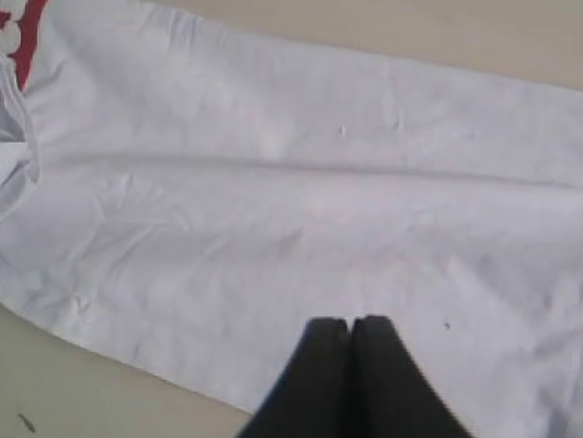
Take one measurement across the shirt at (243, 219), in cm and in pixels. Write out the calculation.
Real size ≈ 21.8 cm
Edge pixels: (200, 393), (289, 42)
Apparent size = √((289 − 200)² + (393 − 42)²) = 362 px
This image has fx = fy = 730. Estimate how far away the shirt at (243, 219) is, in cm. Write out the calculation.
Distance = focal length × real size ÷ apparent size = 730 × 21.8 ÷ 362 = 44.0 cm
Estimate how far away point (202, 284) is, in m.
0.412
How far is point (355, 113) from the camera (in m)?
0.444
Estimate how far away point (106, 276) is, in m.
0.420
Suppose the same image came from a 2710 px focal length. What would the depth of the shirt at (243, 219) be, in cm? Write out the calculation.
Distance = focal length × real size ÷ apparent size = 2710 × 21.8 ÷ 362 = 163.2 cm
